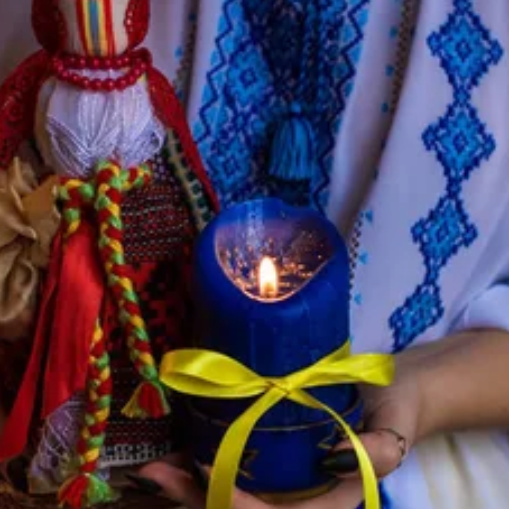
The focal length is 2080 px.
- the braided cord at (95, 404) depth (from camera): 95cm.
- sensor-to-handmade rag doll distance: 94cm.
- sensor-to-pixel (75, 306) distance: 94cm.
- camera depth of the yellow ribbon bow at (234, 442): 91cm.
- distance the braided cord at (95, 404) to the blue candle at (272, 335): 10cm.
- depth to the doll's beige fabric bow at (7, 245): 95cm.
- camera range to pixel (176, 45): 106cm.
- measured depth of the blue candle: 91cm.
